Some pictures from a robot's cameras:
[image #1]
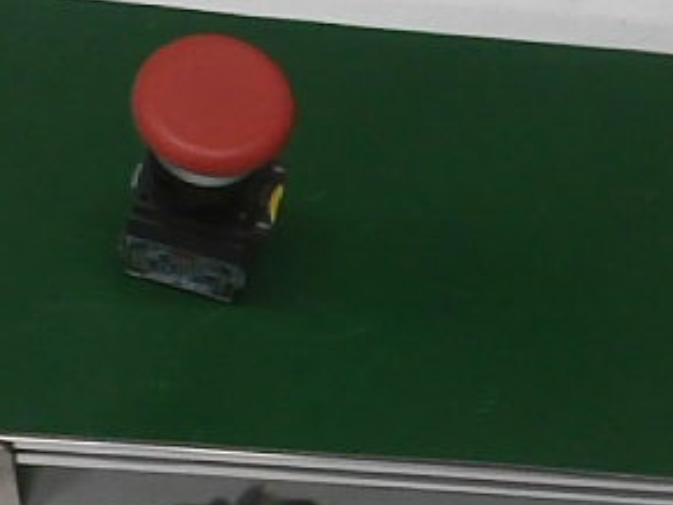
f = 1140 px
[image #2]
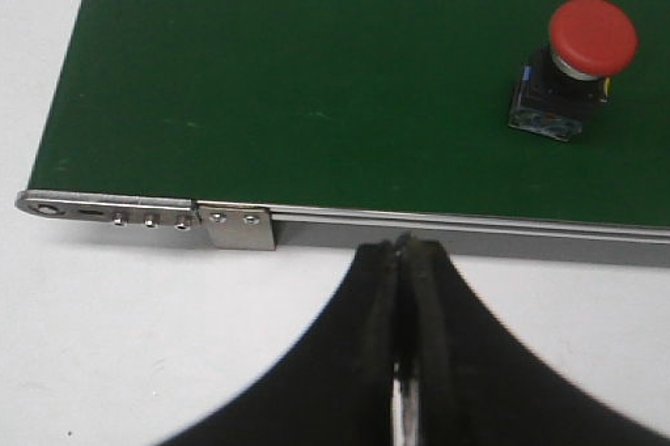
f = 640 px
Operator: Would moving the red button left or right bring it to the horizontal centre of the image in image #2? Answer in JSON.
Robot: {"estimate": "left"}
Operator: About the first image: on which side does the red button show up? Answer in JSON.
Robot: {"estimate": "left"}
